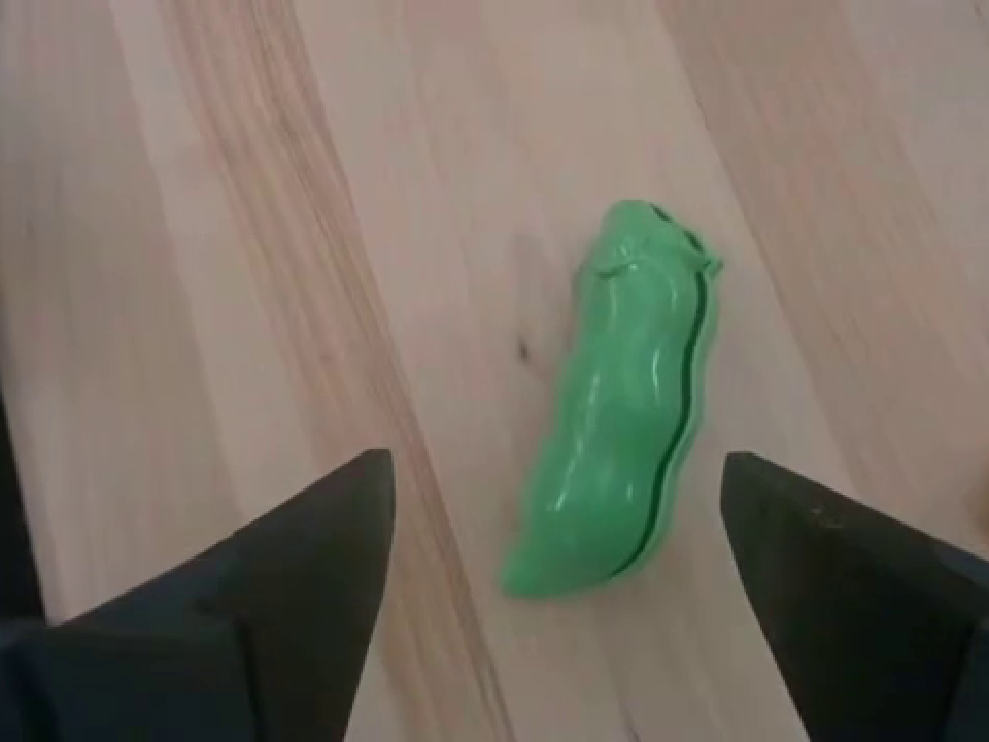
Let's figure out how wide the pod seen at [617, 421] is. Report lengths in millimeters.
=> 29 mm.
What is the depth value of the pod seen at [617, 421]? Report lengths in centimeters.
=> 13.4 cm.
